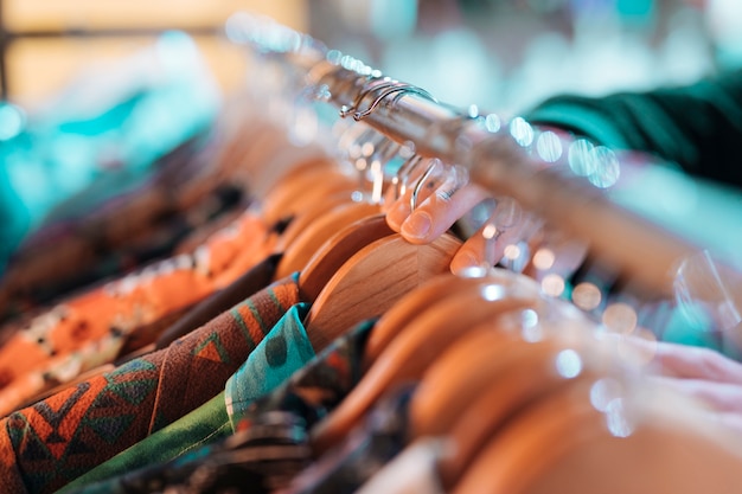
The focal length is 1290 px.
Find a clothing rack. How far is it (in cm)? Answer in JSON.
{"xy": [485, 158], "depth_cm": 78.6}
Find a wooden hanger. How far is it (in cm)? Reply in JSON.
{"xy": [415, 353], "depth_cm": 76.8}
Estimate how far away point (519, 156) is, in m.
0.772
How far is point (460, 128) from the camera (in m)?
0.825
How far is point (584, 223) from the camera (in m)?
0.707
